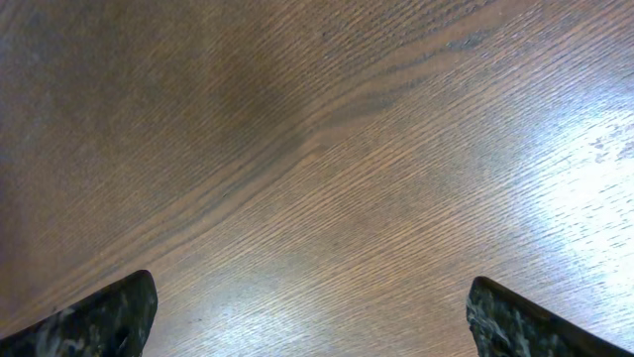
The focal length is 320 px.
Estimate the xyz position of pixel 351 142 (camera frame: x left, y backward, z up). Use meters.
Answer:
(-0.021, -0.183, 0.020)

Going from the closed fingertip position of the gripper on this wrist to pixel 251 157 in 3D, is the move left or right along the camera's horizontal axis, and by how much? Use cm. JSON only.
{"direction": "left", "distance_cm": 3.9}

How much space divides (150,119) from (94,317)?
16.0 cm

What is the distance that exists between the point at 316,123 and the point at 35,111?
0.194 m

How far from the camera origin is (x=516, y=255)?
187 millimetres

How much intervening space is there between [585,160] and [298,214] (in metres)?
0.158

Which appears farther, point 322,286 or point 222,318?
point 222,318

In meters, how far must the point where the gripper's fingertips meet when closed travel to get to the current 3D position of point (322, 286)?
0.130

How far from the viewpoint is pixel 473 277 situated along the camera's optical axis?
0.644 ft

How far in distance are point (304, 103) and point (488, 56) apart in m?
0.096

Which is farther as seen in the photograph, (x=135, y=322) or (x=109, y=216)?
(x=109, y=216)

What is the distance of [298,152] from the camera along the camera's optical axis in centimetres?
19.1

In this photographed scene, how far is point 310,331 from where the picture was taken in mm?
233

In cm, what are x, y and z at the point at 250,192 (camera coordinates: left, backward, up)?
(4.1, -20.6, -1.0)

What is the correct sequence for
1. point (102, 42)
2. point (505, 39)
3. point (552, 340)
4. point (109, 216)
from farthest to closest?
point (109, 216) > point (102, 42) > point (505, 39) > point (552, 340)

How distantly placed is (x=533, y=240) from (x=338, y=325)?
0.136 metres

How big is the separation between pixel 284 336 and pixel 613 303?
0.683 feet

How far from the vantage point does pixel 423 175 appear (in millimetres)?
182

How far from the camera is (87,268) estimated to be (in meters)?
0.254

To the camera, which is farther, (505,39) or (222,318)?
(222,318)

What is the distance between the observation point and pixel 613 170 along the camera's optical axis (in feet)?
0.534

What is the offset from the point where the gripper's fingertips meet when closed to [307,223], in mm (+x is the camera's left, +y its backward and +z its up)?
(4, -110, 5)

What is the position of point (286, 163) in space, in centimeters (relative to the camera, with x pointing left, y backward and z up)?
(1.7, -19.4, 0.8)

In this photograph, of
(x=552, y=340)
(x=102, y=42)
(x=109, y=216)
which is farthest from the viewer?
(x=109, y=216)

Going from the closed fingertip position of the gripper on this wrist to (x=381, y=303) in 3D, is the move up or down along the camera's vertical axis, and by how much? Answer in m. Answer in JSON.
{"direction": "down", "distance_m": 0.050}

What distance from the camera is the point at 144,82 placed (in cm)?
19.5

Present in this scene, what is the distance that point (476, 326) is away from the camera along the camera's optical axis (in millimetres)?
91
